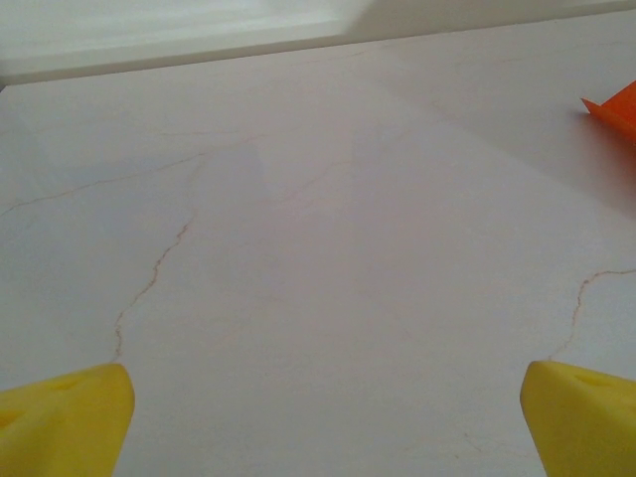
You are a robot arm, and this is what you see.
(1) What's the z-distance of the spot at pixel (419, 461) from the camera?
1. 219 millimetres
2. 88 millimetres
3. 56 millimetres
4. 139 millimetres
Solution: 4
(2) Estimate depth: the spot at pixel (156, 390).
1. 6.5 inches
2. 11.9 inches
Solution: 1
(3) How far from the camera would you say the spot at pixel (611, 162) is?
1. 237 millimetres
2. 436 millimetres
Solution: 1
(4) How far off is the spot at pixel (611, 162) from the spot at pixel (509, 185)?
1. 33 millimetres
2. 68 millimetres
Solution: 2
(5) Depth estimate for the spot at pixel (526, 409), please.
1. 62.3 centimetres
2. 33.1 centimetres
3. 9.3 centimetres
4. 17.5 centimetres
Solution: 3
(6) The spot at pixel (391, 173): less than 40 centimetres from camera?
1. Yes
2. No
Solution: 1
